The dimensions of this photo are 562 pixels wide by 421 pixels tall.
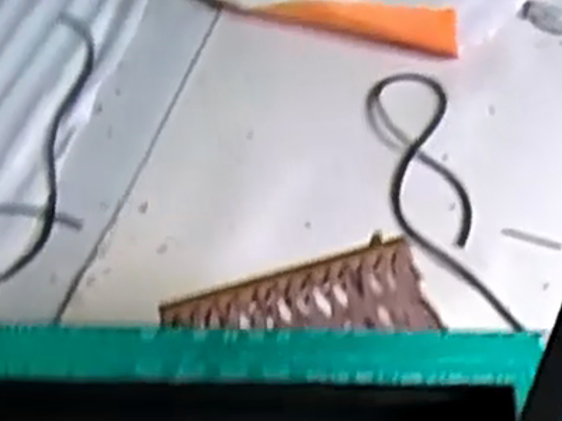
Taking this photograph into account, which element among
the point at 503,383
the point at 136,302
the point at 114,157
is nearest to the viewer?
the point at 503,383

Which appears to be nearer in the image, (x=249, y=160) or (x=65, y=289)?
(x=65, y=289)

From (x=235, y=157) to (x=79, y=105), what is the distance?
12.49 inches

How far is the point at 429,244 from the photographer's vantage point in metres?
1.679

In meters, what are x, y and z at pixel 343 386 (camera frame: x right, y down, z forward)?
(0.042, 0.117, 0.701)

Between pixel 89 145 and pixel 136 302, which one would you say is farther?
pixel 89 145

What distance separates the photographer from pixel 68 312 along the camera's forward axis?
162.7cm

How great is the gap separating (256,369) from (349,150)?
1312 millimetres

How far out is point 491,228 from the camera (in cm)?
174.3

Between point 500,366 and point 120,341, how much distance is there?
0.257m

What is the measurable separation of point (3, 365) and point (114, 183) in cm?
118.7

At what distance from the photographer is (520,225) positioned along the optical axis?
5.760 feet

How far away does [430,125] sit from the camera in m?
1.959

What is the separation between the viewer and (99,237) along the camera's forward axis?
1805 millimetres

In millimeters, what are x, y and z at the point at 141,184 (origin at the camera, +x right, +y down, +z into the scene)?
(-248, -47, 1880)

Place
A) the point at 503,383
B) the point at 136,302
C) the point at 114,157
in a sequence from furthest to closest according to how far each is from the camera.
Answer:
the point at 114,157 > the point at 136,302 > the point at 503,383

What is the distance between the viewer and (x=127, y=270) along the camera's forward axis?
173.3 cm

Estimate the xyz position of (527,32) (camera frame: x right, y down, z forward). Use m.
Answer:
(0.514, -0.370, 2.153)

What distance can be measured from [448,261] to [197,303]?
0.526 meters

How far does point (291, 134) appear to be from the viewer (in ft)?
6.554

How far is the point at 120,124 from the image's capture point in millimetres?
1989

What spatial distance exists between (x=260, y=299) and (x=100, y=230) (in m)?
0.606

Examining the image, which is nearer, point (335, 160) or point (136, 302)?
point (136, 302)
